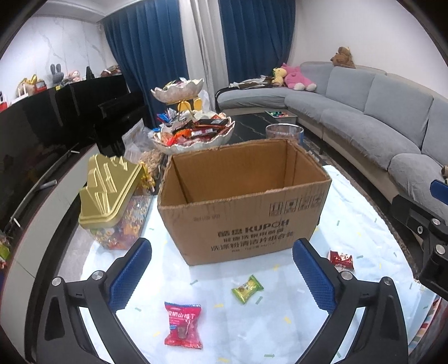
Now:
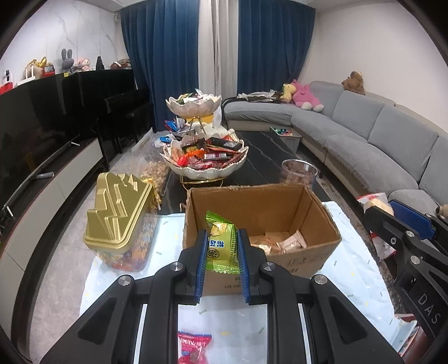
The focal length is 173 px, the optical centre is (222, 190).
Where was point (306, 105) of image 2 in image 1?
[298, 85]
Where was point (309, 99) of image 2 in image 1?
[301, 79]
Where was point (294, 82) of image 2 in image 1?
[284, 66]
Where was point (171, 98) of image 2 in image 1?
[156, 88]
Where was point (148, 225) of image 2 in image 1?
[140, 203]
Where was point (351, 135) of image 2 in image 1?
[346, 108]
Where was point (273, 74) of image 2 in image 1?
[263, 61]
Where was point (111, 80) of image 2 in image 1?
[103, 87]
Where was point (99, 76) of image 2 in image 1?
[91, 85]
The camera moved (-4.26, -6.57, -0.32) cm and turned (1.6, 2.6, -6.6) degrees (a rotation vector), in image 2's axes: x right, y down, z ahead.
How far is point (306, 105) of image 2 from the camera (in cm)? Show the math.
Same point in image 1: (298, 85)
Lens distortion: too large to triangulate
Estimated depth ≈ 181.1 cm
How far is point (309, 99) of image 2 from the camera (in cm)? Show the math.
Same point in image 1: (301, 79)
Lens distortion: too large to triangulate
Estimated depth ≈ 183.0 cm
